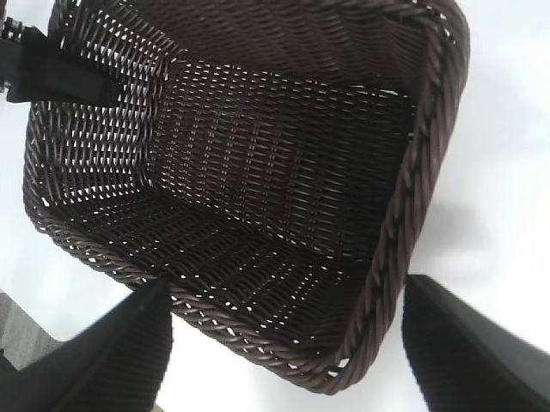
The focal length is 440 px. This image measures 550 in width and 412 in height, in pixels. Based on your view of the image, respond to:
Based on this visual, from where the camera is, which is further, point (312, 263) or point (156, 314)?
point (312, 263)

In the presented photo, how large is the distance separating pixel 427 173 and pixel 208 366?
25.6cm

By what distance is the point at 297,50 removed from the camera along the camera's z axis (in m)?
0.29

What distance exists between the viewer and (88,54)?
33.7 centimetres

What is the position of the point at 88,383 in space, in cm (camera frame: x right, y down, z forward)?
(-3.1, 3.1, 7.4)

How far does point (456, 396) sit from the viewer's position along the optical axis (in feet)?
0.30

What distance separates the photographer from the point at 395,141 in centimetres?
29.7

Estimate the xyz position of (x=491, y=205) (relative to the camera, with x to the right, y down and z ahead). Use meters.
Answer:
(0.128, 0.005, 0.266)

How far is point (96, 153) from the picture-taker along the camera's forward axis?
14.25 inches

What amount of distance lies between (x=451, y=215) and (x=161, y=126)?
255 millimetres

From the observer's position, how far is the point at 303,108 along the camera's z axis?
333 millimetres

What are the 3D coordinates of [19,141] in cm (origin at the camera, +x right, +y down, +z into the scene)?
(-31.9, -6.8, 54.8)

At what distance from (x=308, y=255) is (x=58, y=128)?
21.1cm

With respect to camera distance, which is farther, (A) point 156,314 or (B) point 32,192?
(B) point 32,192

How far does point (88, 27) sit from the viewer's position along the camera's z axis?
0.33m

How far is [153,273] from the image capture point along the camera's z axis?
0.885 feet

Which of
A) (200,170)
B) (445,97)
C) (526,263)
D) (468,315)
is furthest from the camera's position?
(200,170)

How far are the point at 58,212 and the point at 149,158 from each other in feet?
0.31

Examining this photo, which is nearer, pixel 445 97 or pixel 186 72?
pixel 445 97

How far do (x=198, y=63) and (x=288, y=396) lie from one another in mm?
281

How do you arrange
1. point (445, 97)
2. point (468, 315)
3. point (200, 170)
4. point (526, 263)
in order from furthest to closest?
1. point (200, 170)
2. point (526, 263)
3. point (445, 97)
4. point (468, 315)

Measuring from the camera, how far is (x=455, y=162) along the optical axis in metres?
0.28

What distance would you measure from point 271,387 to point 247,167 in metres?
0.17
